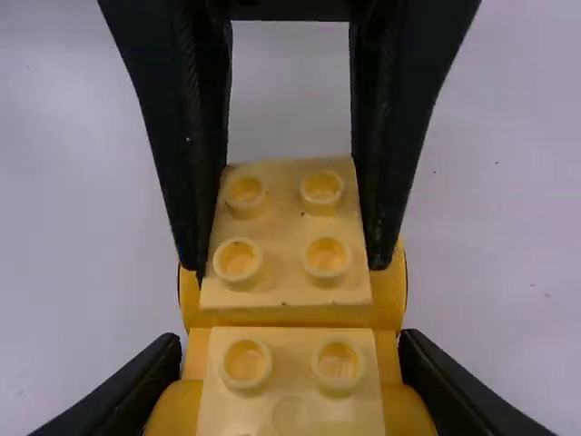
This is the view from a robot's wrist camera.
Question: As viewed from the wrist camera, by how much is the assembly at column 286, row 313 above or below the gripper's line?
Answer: up: 1.1 inches

